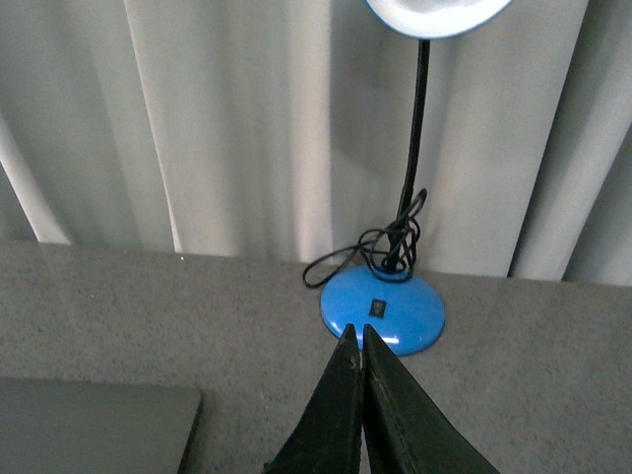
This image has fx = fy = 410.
1. Estimate the depth separation of the spot at (153, 118) relative to the spot at (400, 447). Report lengths in cm. Roughly is fine. Don't use digits.
Thirty-seven centimetres.
2. What is the distance between the camera and the spot at (601, 144)? Report lengths in cm. Roughly is fine. Don't use digits.
Forty-one centimetres.
3. Determine whether the spot at (358, 99) is located at a distance greater than 19 centimetres from the camera. (Y/N)
Y.
4. From this vantage point, how far off is the spot at (540, 172)? Report lengths in cm. Roughly is fine. Don't use digits.
Forty-six centimetres.
5. Distance of the spot at (376, 168) from the lens? Report lengths in cm. Roughly is fine. Don't use digits.
Forty-nine centimetres.
6. i need the depth for the spot at (511, 243)
Report lengths in cm. Roughly is fine. Don't use digits.
Fifty centimetres.
7. From the spot at (153, 118), how far is the spot at (511, 243)? Report lengths in cm. Roughly is fine. Don't use digits.
Forty-four centimetres.
8. How far is the spot at (358, 99) from the spot at (601, 144)? Report lengths in cm. Roughly is fine. Don't use digits.
Twenty-five centimetres.
